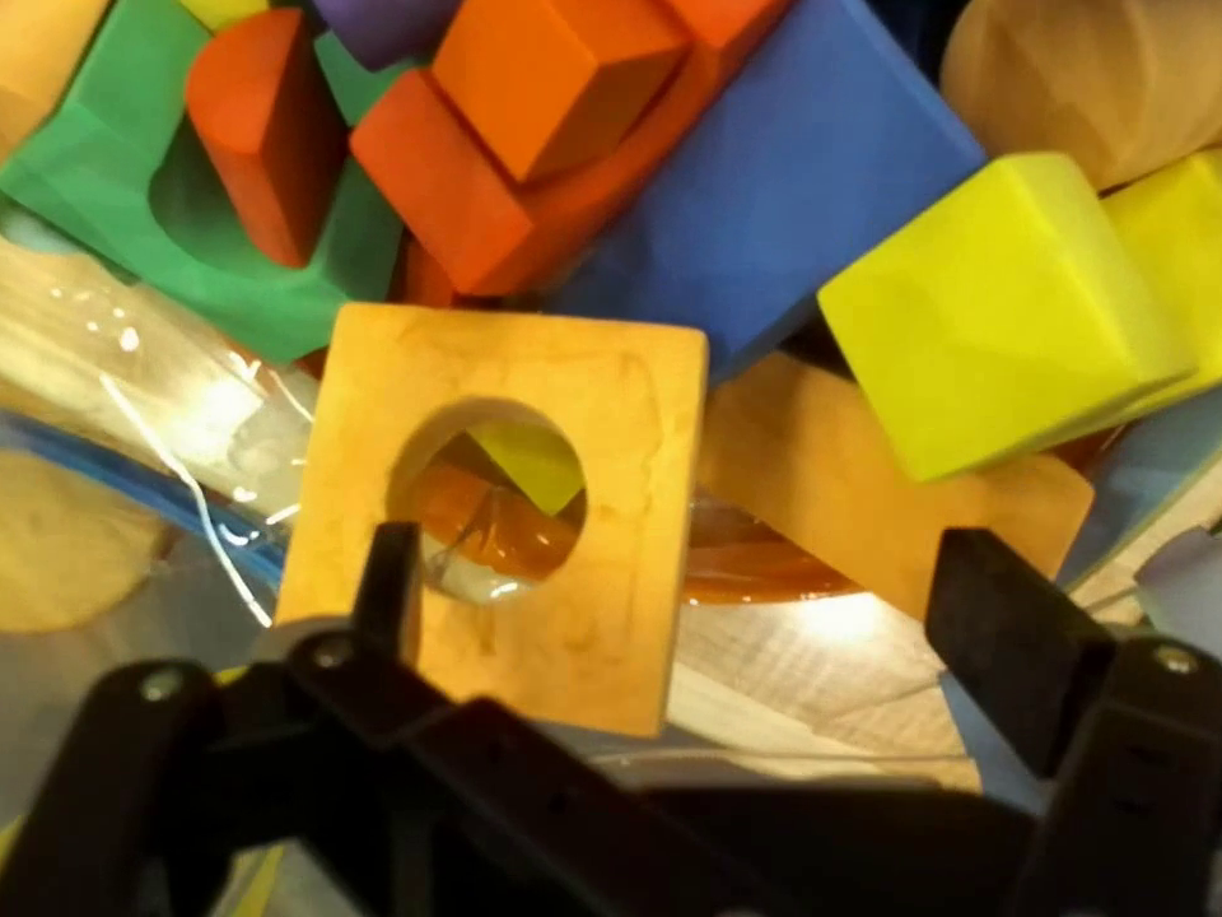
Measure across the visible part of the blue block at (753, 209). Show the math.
Actual size ≈ 3.5 cm
Edge pixels: (688, 137), (820, 284)
Size in the image = √((820 − 688)² + (284 − 137)²) = 198 px
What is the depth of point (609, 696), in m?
0.163
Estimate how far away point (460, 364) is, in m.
0.182
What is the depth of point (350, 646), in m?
0.114
